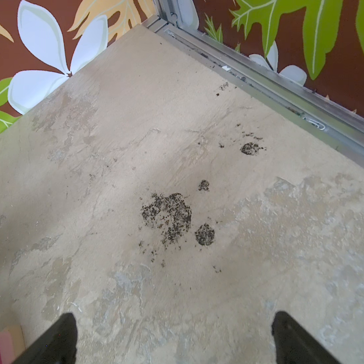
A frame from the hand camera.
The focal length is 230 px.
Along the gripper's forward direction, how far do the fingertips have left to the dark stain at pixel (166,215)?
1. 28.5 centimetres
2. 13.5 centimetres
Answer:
2.
